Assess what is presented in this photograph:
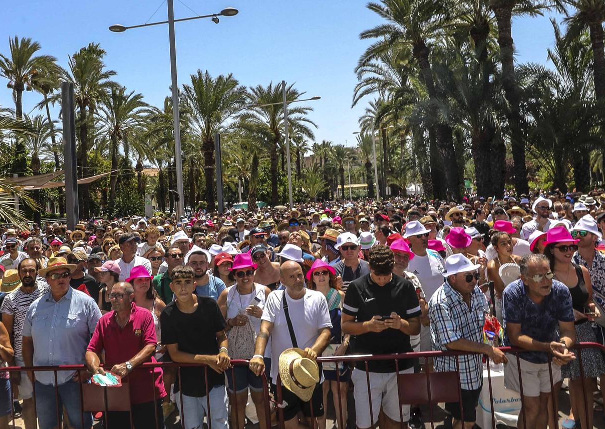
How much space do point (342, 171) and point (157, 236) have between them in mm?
70114

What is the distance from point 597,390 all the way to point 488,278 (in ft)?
4.77

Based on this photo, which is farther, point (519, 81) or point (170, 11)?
point (519, 81)

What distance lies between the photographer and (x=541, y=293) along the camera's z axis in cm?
432

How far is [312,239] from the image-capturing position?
37.5 ft

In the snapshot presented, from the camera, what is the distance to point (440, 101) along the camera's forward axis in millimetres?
24451

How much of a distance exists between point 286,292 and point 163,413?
6.75ft

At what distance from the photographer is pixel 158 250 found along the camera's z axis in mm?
8701

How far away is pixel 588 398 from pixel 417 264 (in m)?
1.97

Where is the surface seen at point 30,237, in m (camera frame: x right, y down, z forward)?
(-5.84, 0.47, 12.27)

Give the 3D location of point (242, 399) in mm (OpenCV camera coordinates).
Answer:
(-507, 1527, 4927)

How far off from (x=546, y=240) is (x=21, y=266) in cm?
461

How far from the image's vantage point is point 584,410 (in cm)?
467

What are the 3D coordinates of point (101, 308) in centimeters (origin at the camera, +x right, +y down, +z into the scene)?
(-253, 116, 730)

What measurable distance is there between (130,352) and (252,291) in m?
1.23

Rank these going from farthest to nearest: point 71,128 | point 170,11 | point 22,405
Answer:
1. point 170,11
2. point 71,128
3. point 22,405

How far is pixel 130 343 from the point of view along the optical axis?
455 centimetres

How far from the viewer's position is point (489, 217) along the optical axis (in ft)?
46.3

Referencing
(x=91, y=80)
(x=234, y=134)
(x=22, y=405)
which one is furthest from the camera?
(x=234, y=134)

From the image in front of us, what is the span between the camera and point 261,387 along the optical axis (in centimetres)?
499

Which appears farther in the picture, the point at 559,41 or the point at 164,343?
the point at 559,41

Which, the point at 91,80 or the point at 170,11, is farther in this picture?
the point at 91,80

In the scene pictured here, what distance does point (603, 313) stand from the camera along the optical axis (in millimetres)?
5163
